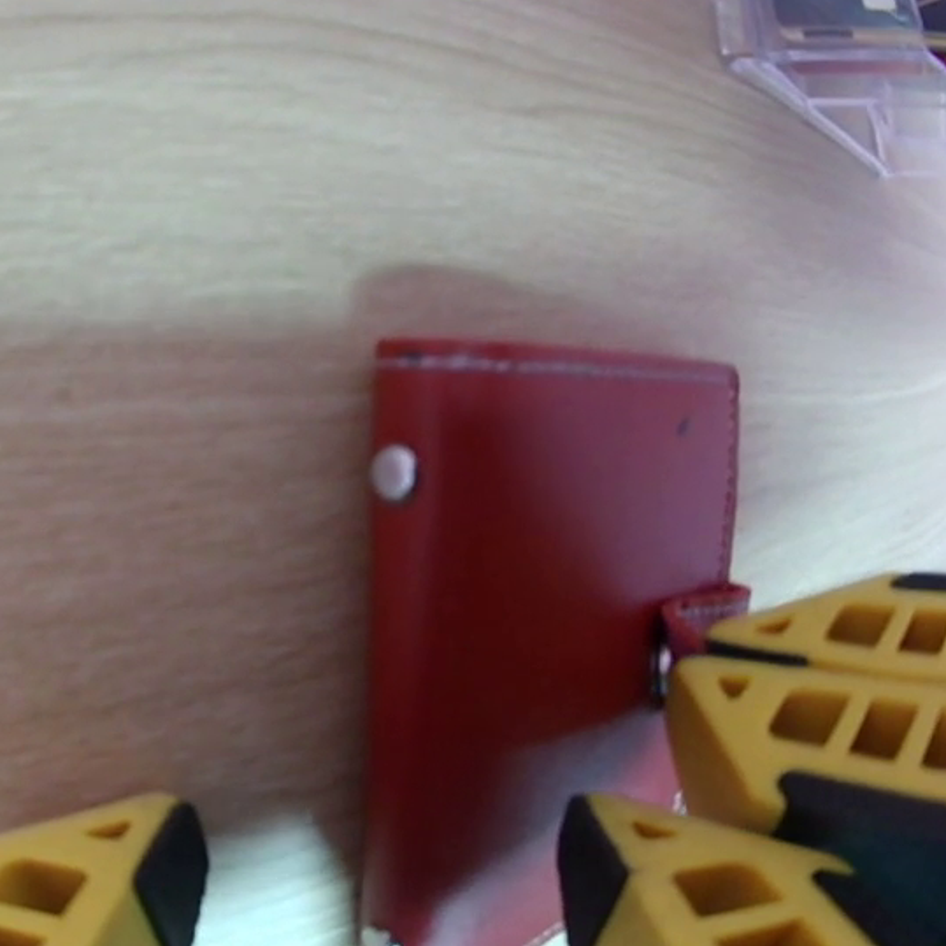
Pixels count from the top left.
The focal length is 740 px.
Q1. If the image were wrongly displayed as its mirror image, which way would one look from the wallet to find the silver stud, left or right? Format: JSON
A1. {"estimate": "right"}

Q2. Suppose a gust pushed the wallet rightward in the camera's view. Would that bring it nearer to the silver stud side to side? Format: JSON
A2. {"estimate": "no"}

